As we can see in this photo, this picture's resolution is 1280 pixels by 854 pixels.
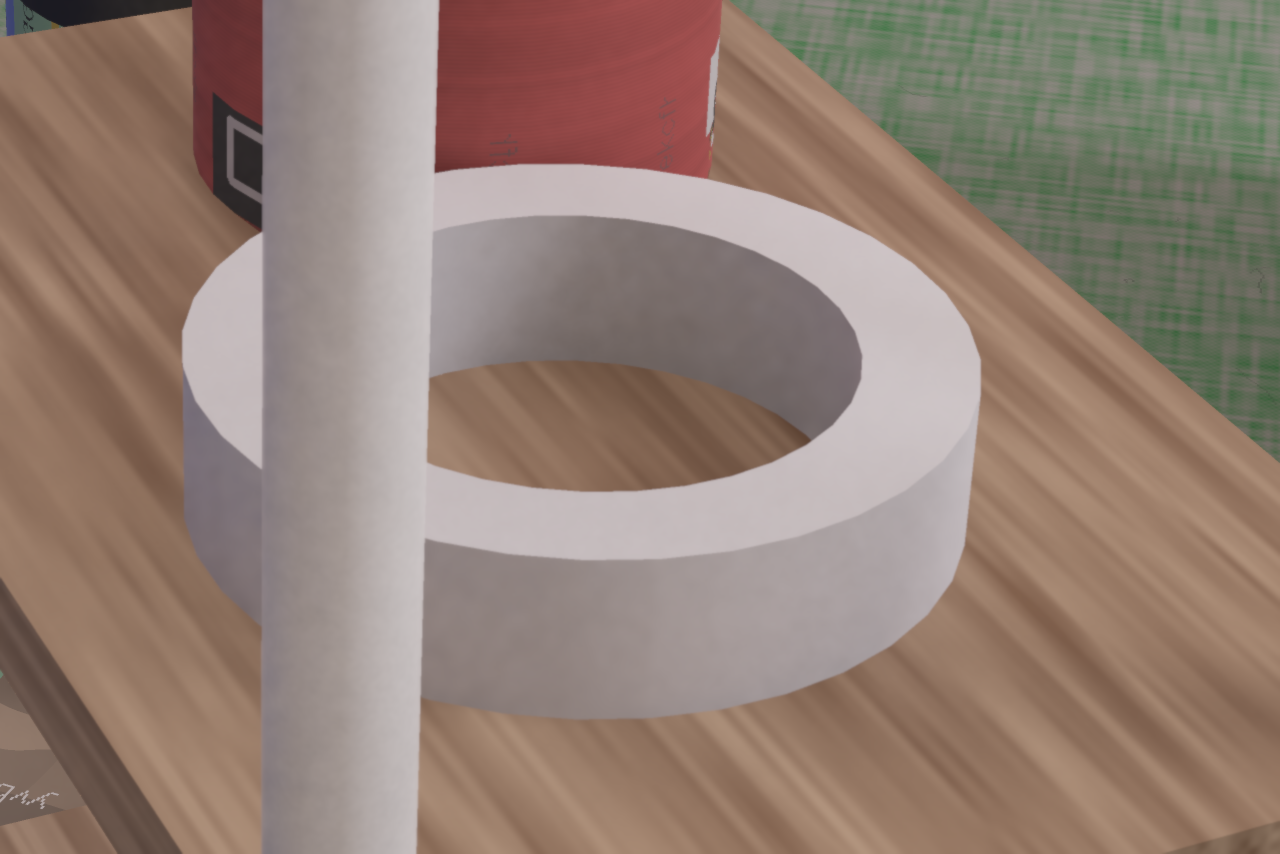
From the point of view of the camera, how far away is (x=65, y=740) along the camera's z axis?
0.520 meters

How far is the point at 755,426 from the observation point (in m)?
0.577

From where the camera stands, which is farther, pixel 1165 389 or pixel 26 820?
pixel 26 820

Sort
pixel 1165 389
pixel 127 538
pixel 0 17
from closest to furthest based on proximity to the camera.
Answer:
pixel 127 538
pixel 1165 389
pixel 0 17

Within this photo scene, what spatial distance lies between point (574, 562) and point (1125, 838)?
0.249 ft

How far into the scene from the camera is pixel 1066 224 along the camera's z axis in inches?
40.44

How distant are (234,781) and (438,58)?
13.1cm

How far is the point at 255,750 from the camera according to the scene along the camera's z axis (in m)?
0.502

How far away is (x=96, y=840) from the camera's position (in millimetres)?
753

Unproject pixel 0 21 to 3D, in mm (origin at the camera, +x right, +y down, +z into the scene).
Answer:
(-175, -111, 1100)

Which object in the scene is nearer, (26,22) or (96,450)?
(96,450)

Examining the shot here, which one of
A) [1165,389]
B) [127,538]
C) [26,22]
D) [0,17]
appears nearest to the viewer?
[127,538]

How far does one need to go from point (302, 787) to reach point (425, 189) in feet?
0.227

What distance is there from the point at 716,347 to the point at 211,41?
3.59 inches

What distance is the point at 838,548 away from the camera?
0.512m

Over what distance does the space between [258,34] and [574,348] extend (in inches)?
2.58

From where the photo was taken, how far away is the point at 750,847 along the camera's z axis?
0.490 m

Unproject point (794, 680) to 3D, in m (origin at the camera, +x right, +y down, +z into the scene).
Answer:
(0.020, 0.033, 0.518)

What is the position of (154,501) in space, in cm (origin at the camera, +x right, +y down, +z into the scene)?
(-6.6, 1.0, 55.1)

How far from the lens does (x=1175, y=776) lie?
507 millimetres

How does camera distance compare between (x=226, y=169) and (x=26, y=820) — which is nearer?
(x=226, y=169)

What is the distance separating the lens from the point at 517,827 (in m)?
0.491
